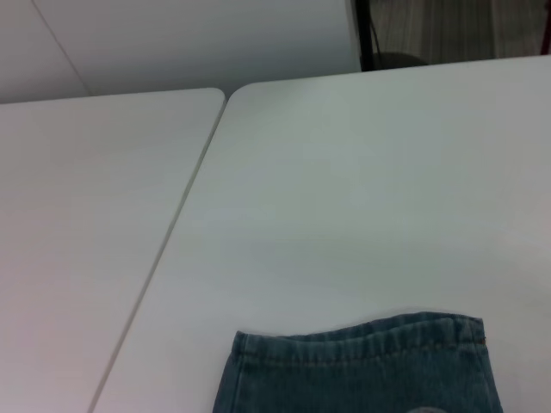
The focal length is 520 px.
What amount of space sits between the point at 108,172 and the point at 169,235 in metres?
0.146

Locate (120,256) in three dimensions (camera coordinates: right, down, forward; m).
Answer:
(-0.148, 0.047, 0.520)

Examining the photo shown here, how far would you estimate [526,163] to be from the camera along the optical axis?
1.490 ft

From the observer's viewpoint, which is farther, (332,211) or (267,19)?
(267,19)

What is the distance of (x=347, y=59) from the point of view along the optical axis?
66.8 cm

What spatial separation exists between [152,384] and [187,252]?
128 millimetres

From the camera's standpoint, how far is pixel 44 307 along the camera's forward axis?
503 millimetres

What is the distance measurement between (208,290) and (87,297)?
0.405ft

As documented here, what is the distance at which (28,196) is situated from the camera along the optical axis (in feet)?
2.068

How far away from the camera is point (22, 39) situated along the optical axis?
73.1 centimetres

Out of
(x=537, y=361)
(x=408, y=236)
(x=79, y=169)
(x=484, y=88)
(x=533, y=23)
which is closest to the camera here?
(x=537, y=361)

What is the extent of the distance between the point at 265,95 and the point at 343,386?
14.74 inches

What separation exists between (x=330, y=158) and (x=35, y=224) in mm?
335

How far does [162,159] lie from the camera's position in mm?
606

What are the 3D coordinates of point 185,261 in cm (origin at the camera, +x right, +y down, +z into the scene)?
(-7.9, 5.0, 49.2)

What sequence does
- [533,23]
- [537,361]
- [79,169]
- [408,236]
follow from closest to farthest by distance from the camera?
1. [537,361]
2. [408,236]
3. [79,169]
4. [533,23]

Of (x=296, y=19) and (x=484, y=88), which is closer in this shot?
(x=484, y=88)

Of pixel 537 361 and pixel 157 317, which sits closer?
pixel 537 361

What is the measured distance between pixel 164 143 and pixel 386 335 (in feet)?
1.192

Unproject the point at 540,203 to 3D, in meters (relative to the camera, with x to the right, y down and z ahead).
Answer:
(0.216, -0.005, 0.424)

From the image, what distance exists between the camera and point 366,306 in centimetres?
40.8

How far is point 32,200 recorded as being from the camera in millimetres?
624

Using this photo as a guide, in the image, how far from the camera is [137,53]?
0.720 m
